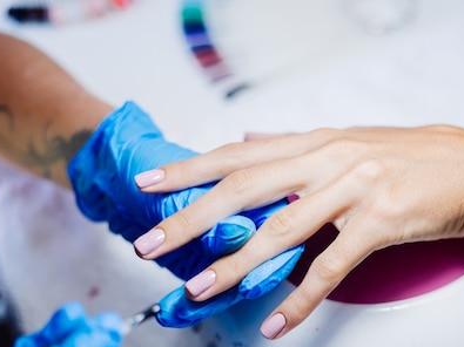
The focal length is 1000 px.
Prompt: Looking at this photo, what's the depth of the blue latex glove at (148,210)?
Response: 435 millimetres

